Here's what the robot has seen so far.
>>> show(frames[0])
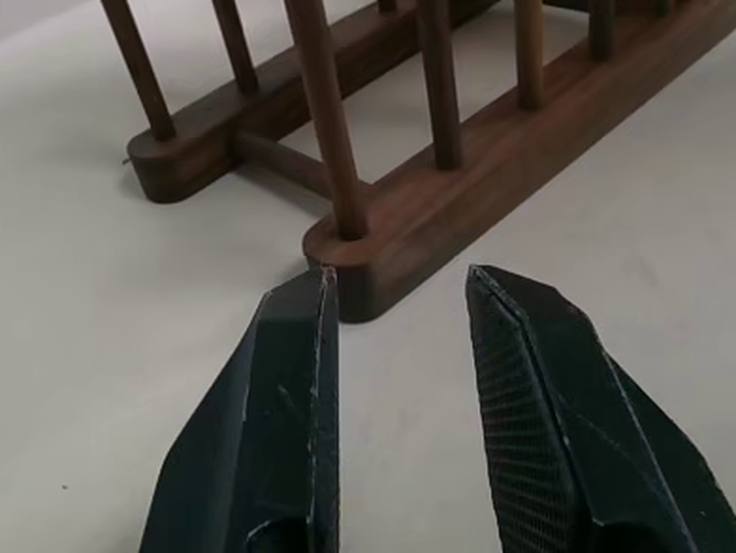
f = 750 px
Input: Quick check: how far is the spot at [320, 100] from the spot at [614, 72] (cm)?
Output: 11.4 centimeters
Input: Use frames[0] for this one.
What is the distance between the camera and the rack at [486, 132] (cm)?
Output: 21.6 centimeters
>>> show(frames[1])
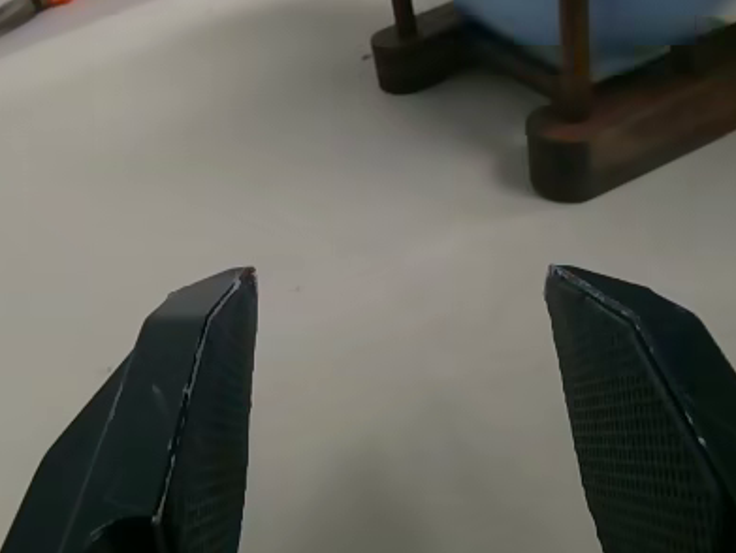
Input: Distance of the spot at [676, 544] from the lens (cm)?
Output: 7.0 centimeters
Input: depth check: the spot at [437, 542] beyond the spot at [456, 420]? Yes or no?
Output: no
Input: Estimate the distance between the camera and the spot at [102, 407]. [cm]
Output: 7.0 centimeters
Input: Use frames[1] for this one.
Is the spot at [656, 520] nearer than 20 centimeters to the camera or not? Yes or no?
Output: yes
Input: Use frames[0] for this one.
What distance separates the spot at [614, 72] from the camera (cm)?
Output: 23.2 centimeters
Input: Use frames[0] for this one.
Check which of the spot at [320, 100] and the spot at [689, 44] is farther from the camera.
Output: the spot at [689, 44]
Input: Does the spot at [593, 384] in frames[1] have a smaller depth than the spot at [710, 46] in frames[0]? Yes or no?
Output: yes
